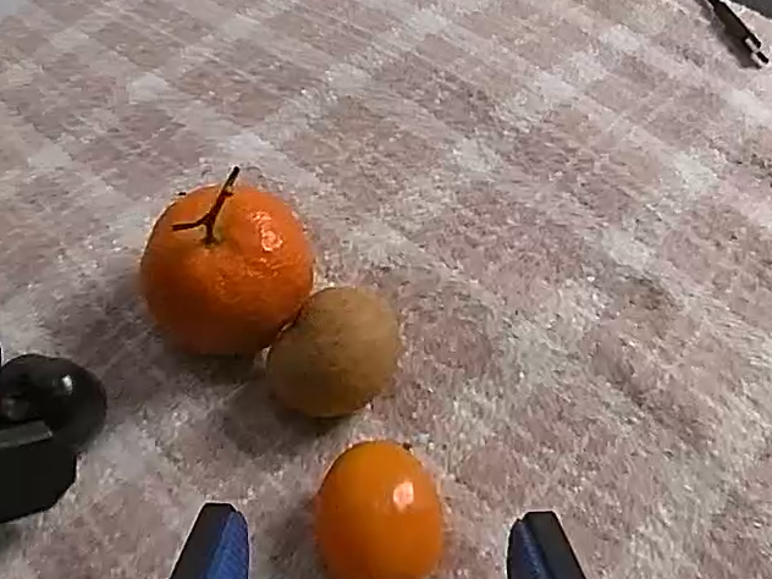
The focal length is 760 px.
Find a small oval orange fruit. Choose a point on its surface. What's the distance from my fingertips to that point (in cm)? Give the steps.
Where the fingertips would meet: at (376, 545), depth ~ 12.9 cm
Small oval orange fruit: at (381, 534), depth ~ 13.1 cm
Ahead = object depth - fingertip depth = 13.1 - 12.9 = 0.2 cm
Right of the fingertips ~ 0.1 cm
Down from the fingertips ~ -0.2 cm
Total distance = sqrt(ahead**2 + right**2 + down**2) = sqrt(0.2**2 + 0.1**2 + (-0.2)**2) = 0.3 cm
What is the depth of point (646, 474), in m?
0.150
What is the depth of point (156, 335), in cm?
17.3
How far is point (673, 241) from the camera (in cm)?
18.1
